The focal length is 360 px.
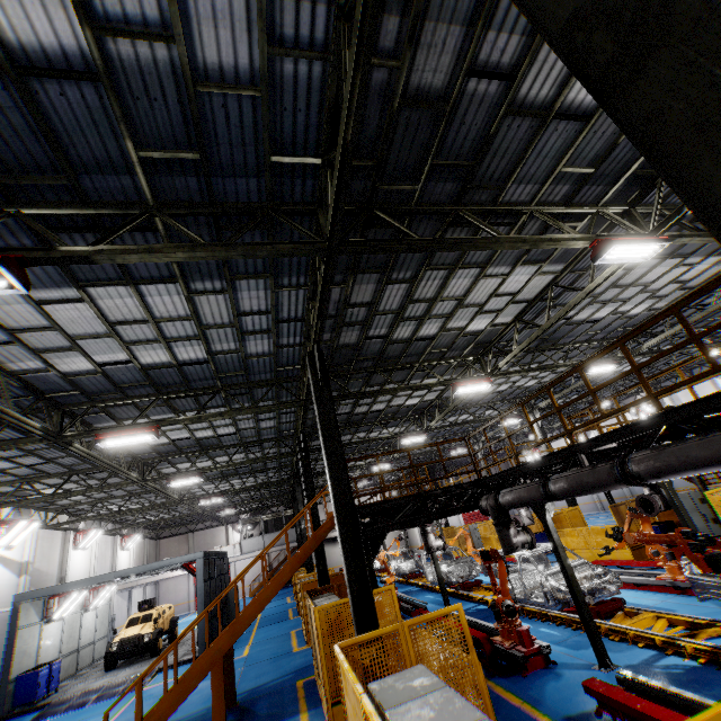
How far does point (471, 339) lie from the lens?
1393cm

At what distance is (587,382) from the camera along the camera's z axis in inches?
275

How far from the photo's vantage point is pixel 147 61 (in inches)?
173

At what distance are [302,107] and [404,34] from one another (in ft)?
5.36

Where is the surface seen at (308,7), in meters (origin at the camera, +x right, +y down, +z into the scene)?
(-0.62, -4.20, 4.29)

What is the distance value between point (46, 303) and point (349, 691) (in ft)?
28.5

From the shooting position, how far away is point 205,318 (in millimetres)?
9109

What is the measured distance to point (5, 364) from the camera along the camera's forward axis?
29.5ft

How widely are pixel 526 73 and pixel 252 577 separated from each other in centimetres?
4926

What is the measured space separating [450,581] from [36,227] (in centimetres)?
1938

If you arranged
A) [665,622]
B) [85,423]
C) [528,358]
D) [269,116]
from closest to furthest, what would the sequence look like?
1. [269,116]
2. [665,622]
3. [85,423]
4. [528,358]

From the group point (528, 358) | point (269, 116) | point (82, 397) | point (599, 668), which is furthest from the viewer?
point (528, 358)

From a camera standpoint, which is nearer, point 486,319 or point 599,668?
point 599,668

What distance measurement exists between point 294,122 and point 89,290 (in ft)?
17.9

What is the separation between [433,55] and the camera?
5.03 metres

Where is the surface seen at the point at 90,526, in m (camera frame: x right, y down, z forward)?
(-20.63, 12.70, 27.56)

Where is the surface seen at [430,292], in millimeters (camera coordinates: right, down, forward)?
(2020, -1956, 10344)

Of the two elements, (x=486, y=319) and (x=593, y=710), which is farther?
(x=486, y=319)

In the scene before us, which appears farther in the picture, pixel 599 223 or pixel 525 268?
pixel 525 268

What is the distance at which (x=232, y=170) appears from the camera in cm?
586

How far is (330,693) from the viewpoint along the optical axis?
7770 mm

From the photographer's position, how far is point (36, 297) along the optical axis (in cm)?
731

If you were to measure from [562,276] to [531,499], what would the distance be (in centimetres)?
668
